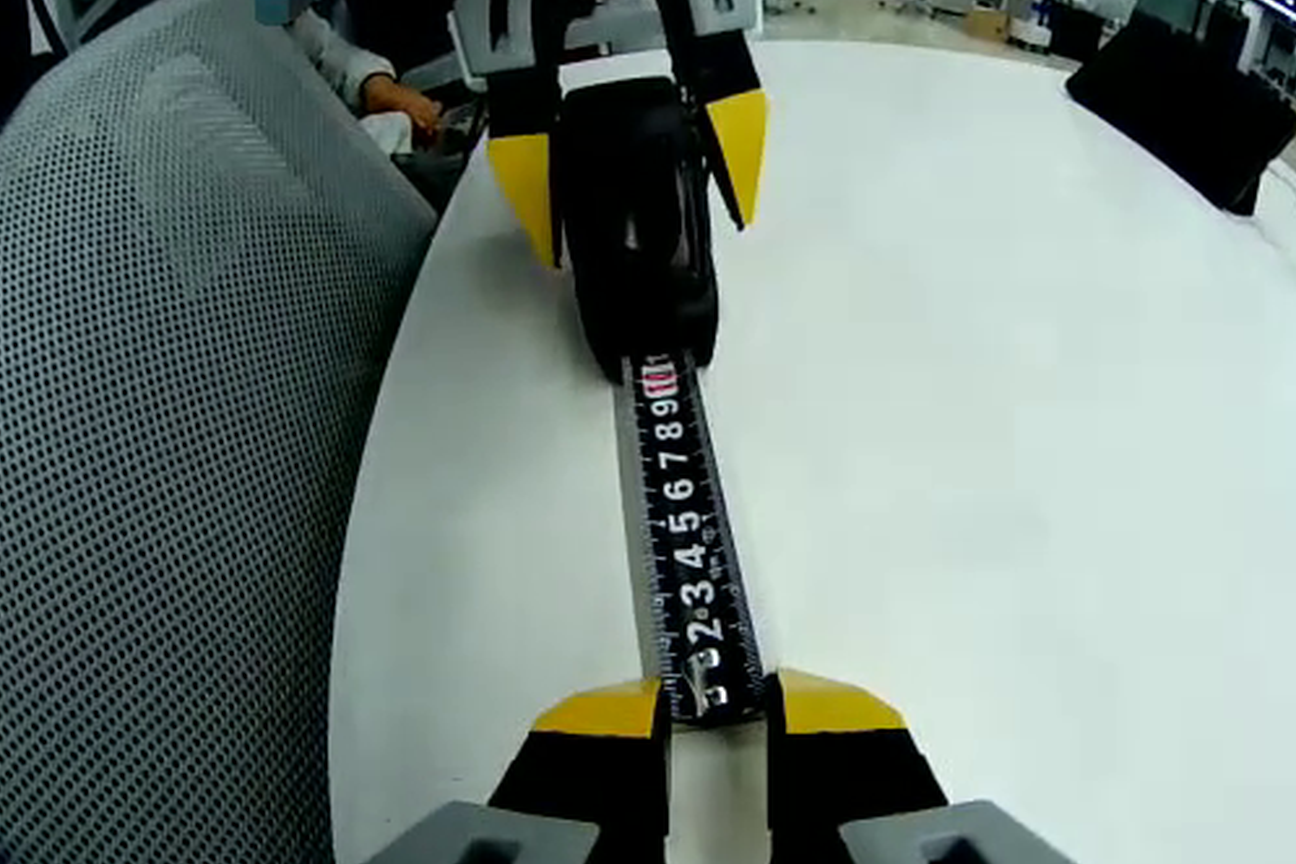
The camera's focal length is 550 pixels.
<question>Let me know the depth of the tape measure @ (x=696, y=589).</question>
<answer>Roughly 13.3 centimetres</answer>
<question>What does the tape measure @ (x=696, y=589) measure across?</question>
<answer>Roughly 2.2 centimetres</answer>
